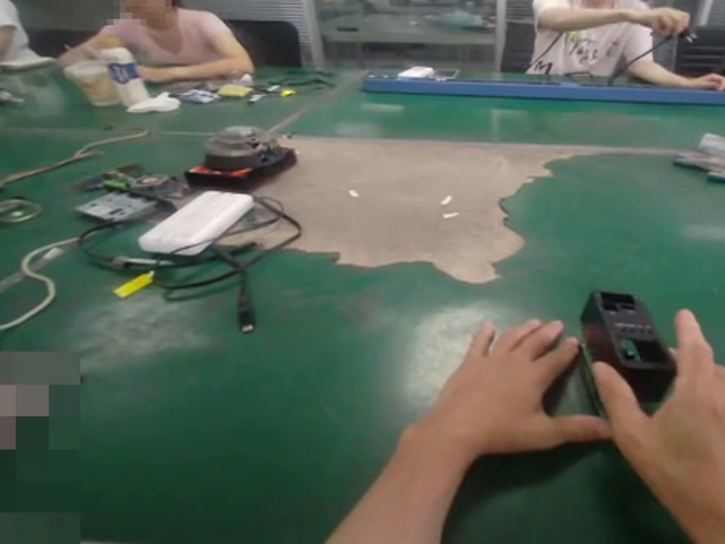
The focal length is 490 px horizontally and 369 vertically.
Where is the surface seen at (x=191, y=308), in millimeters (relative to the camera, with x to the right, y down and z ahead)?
(-170, 42, 598)

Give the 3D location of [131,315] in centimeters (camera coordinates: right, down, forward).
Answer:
(-22.8, 5.0, 60.7)

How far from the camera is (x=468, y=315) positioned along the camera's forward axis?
0.520 metres

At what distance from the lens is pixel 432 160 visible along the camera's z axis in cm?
90.6

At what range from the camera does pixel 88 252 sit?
0.724 meters

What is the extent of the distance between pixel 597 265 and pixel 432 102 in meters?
0.994

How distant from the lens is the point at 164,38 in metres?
1.944

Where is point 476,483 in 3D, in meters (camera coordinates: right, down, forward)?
(0.088, 0.197, 0.397)

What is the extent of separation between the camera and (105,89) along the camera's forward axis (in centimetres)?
143.2

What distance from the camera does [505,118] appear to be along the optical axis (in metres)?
2.674

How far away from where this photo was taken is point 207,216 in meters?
0.705

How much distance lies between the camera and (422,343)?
1.642 feet

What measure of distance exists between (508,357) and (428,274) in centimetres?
19.1

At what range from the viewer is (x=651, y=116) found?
3.970ft
